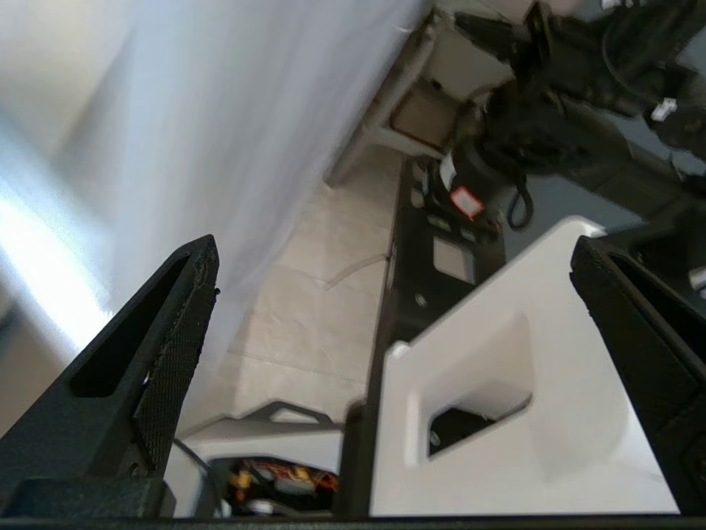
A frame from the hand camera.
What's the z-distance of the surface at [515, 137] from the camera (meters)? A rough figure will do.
0.61 m
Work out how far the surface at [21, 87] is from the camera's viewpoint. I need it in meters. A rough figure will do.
0.43 m
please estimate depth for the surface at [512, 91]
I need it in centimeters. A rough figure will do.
58 cm
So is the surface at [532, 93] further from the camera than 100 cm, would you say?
No
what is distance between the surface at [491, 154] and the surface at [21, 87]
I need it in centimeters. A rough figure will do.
52 cm
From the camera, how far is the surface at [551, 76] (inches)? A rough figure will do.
21 in
